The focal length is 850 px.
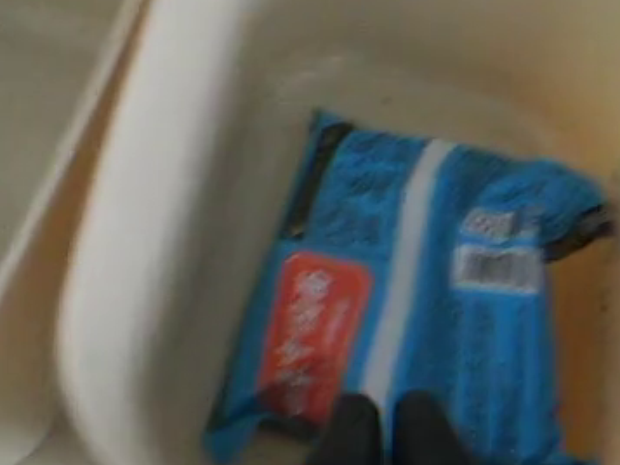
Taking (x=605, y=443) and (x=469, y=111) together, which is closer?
(x=605, y=443)

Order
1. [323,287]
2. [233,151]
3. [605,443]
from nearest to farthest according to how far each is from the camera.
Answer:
[605,443] < [323,287] < [233,151]

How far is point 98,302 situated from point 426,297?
0.407 ft

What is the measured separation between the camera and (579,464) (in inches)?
11.15

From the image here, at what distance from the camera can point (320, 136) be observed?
36.3 centimetres

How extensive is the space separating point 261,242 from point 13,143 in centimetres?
11.6

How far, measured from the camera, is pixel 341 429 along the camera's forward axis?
103mm

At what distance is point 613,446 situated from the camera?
280 millimetres

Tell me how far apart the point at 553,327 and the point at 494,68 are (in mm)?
137

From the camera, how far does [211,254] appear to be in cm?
36.6

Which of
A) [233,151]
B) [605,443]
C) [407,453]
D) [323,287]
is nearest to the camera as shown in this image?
[407,453]

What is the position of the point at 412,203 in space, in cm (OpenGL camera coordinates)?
(4.0, 1.1, -33.1)

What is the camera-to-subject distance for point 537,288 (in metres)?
0.293

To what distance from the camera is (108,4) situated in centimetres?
38.8

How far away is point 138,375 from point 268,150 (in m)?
0.150

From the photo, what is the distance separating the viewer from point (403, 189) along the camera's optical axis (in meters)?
0.336

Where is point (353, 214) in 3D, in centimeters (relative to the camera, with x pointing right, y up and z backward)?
(1.7, 0.7, -33.9)

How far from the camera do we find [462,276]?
1.001 feet

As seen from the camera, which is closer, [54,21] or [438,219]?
[438,219]

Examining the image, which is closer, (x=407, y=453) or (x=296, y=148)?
(x=407, y=453)

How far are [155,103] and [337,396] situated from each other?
0.407 ft

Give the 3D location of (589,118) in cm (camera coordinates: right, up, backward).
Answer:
(12.1, 4.9, -36.1)

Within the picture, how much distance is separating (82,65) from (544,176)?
0.709 feet
